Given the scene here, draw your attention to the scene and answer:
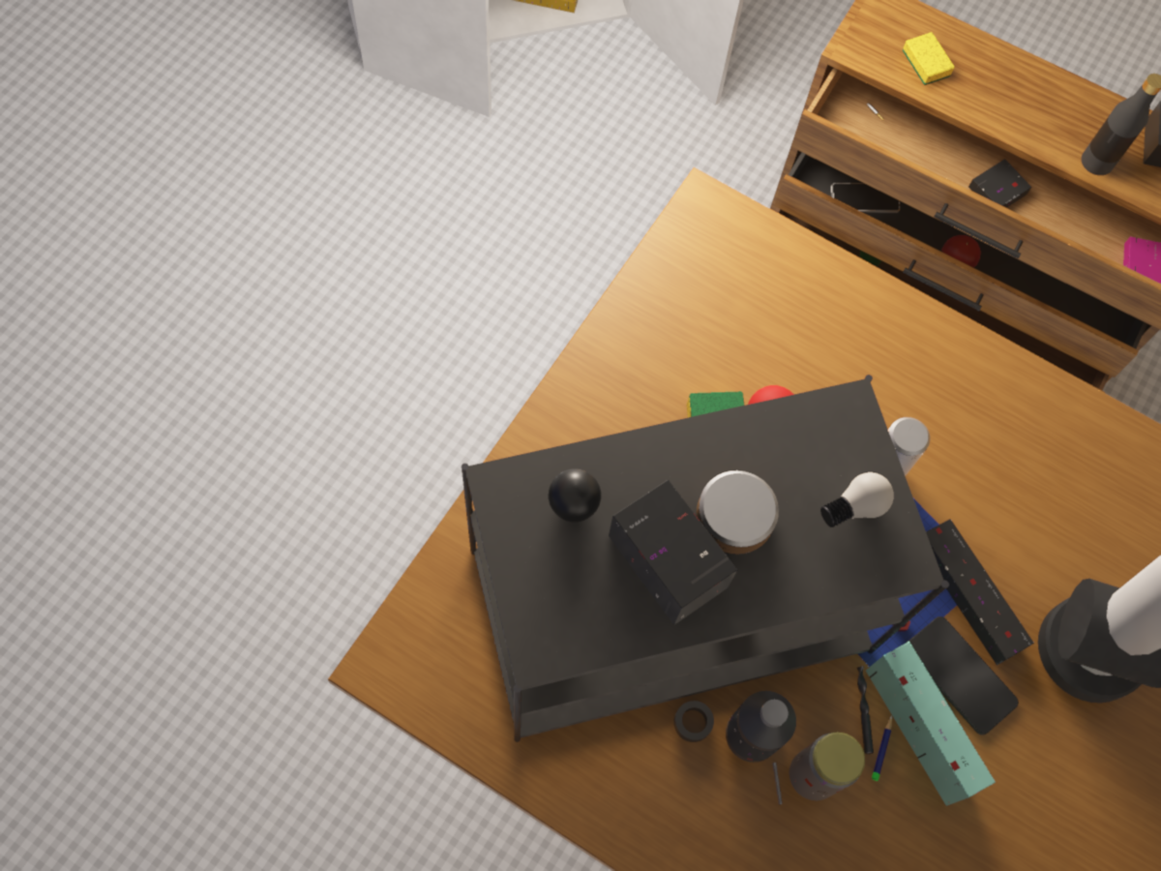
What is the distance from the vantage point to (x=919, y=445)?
5.404 ft

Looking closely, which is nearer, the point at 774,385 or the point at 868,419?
the point at 868,419

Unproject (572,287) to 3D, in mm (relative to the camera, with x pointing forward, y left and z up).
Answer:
(2908, 19, 332)

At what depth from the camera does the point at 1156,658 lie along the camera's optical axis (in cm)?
155.3

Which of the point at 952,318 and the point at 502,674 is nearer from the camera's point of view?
the point at 502,674

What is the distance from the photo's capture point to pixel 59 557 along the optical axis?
2.619 meters

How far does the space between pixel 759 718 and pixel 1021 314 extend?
4.530ft

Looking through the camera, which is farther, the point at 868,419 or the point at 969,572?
the point at 969,572

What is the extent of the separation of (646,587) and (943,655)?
518mm

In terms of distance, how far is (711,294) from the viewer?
1.870 m

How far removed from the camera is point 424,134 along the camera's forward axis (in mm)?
3046

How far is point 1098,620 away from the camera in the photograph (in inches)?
61.31

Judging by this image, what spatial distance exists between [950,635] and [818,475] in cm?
40.0

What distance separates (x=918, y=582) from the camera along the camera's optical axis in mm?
1387

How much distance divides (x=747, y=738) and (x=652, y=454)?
36.9 cm

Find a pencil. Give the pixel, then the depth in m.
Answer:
(882, 751), 1.624 m

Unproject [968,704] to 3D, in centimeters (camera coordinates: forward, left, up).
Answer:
(165.1, -49.6, -34.3)

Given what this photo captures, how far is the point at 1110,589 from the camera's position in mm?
1585

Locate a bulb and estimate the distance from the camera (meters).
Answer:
(860,500), 1.375 meters
